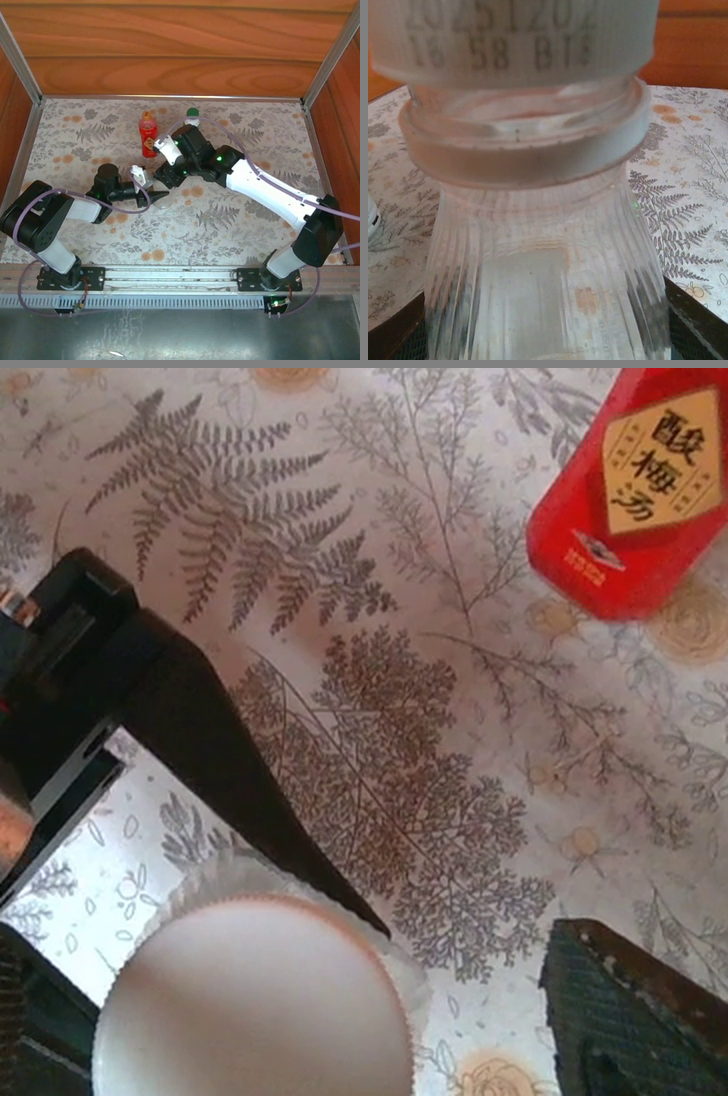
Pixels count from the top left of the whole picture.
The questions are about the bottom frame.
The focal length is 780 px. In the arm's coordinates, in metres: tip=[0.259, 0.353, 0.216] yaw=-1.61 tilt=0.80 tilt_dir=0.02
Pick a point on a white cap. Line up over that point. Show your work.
White cap: at (248, 1038)
Spot straight below the gripper: (283, 964)
Offset right in the picture: about -0.005 m
Offset up in the picture: about -0.009 m
Picture right, in the arm's axes = (cos(yaw), sin(yaw)) = (cos(-1.61), sin(-1.61)) = (-0.039, -0.999)
Picture up, in the arm's axes = (-sin(yaw), cos(yaw)) = (0.999, -0.039)
Move = offset right * picture right + offset up * picture up = -0.005 * (-0.039, -0.999) + (-0.009) * (0.999, -0.039) = (-0.009, 0.005) m
Goal = tip + move = (0.259, 0.353) + (-0.009, 0.005) = (0.250, 0.358) m
Distance to move = sqrt((-0.009)^2 + 0.005^2) = 0.010 m
Lined up to begin with (within 0.02 m)? 0.010 < 0.02, so yes
